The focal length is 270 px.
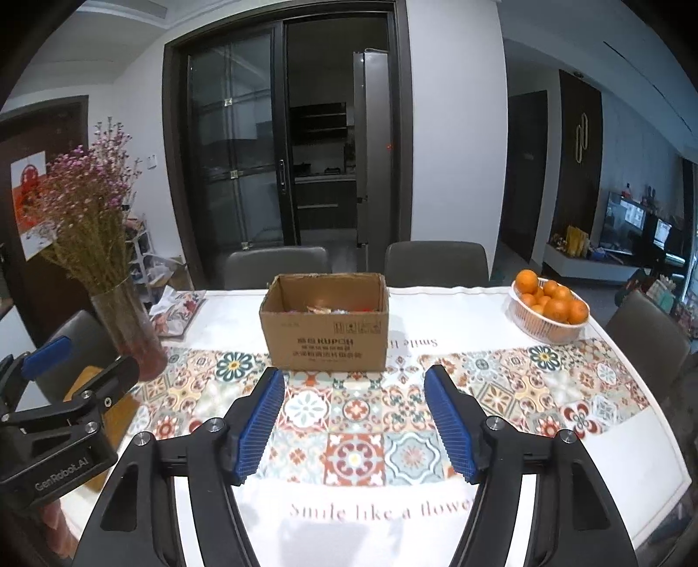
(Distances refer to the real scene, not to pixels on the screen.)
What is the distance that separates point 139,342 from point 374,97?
1.73 meters

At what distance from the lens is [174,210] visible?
1479mm

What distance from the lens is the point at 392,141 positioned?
1456 mm

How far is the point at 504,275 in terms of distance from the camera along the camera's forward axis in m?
2.45

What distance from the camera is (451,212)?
147.7 centimetres

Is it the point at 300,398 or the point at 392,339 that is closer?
the point at 300,398

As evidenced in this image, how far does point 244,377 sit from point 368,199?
1.48 m

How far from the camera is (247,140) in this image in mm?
1370

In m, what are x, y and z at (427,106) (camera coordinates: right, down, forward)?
(0.408, -1.063, 1.150)

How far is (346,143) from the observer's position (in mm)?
3234

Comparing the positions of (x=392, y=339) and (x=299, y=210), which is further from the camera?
(x=299, y=210)

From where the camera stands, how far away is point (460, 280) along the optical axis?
2.833 feet

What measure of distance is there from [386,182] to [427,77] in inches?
29.78

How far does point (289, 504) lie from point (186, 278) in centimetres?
187.7

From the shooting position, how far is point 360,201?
5.647 feet

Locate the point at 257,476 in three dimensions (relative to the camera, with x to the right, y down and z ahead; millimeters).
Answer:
(-151, 278, 339)

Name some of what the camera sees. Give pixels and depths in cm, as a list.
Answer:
- white desk cloth (458,305): 72.7 cm
- brown cardboard box (325,329): 47.1 cm
- white basket (539,327): 55.7 cm
- patterned tile runner (358,419): 43.9 cm

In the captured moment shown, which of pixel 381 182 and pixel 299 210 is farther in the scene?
pixel 299 210
